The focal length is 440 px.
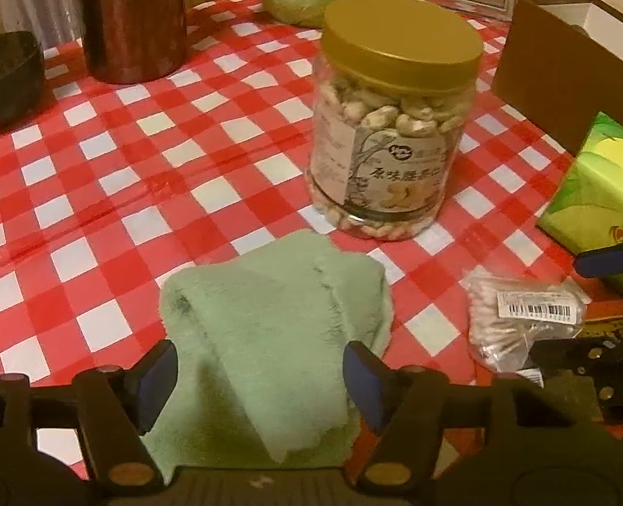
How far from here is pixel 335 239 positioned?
29.4cm

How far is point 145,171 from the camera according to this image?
0.309 meters

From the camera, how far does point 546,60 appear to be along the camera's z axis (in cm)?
35.7

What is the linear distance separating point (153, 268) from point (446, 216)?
210 mm

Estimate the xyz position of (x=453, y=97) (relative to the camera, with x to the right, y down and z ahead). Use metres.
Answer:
(0.078, -0.083, 0.217)

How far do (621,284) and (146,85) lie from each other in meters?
0.454

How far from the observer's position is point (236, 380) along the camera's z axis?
0.173 meters

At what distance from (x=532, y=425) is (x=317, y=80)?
21.4cm

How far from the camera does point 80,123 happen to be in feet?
1.106

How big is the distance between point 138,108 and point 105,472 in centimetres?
36.3

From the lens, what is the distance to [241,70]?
1.328 ft

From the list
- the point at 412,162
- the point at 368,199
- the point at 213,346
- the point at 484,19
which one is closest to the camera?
the point at 213,346

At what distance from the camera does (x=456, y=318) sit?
0.266 meters

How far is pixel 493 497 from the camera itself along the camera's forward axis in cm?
5.4

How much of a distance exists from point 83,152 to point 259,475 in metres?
0.332

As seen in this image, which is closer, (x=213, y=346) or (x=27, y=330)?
(x=213, y=346)

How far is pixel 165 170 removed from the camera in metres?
0.311

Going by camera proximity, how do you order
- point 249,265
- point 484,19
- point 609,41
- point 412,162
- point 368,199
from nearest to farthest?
1. point 249,265
2. point 412,162
3. point 368,199
4. point 609,41
5. point 484,19

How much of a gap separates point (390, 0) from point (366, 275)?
168mm

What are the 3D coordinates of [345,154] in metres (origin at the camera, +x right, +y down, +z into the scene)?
(0.020, -0.057, 0.250)

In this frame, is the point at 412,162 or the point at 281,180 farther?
the point at 281,180

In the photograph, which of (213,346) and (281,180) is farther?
(281,180)

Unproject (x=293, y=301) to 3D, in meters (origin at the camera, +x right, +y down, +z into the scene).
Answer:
(-0.008, 0.022, 0.199)
